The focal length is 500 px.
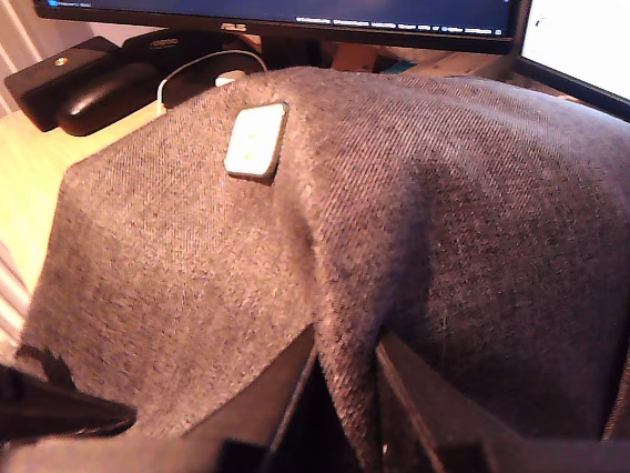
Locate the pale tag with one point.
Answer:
(255, 140)

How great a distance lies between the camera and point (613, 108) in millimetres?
449

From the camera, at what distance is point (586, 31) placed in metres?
0.435

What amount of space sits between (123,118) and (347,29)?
0.357m

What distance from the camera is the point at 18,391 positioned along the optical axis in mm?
200

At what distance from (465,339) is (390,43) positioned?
485 mm

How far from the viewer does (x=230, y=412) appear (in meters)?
0.086

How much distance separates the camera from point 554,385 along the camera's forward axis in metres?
0.154

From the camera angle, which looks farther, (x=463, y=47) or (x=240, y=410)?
(x=463, y=47)

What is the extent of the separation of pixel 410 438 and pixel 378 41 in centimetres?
54.3

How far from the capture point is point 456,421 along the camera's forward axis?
0.082 meters

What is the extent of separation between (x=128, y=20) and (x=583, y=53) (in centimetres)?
53.7

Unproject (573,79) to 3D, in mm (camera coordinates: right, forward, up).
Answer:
(246, 467, 149)

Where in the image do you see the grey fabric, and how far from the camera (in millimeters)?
(347, 375), 116 millimeters

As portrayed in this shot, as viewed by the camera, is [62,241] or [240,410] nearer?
[240,410]

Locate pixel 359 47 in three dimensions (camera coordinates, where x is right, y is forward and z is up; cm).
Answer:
(6.3, 69.5, 26.3)

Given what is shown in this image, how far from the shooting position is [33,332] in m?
0.242

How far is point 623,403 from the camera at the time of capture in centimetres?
16.8

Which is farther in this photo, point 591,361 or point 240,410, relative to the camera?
point 591,361
